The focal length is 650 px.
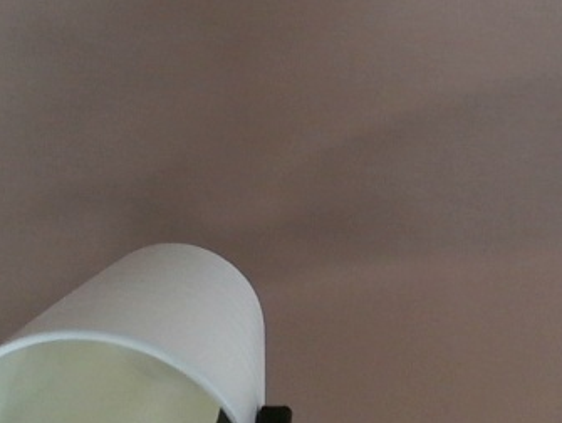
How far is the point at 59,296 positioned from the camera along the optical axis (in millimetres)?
312

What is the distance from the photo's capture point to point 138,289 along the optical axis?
0.17m

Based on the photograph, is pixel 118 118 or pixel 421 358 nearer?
pixel 118 118

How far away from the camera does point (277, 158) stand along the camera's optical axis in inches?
10.79

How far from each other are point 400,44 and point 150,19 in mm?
98

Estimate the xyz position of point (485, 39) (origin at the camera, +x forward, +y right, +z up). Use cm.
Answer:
(24.7, 7.9, 6.6)

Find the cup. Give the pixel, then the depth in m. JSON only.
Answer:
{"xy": [111, 393], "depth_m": 0.215}

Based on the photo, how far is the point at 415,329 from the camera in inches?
11.95

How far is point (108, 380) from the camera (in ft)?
0.71

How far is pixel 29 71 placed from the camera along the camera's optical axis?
26.7 cm

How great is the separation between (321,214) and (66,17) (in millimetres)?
131

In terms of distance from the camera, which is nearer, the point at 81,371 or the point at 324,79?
the point at 81,371

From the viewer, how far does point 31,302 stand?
31.5 cm

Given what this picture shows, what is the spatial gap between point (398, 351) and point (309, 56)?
146 millimetres

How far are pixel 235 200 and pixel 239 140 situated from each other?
2.8 centimetres

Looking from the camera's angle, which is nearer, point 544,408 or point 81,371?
point 81,371

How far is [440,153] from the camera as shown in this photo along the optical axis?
10.53 inches

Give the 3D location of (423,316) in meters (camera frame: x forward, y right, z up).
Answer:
(0.300, 0.066, -0.049)
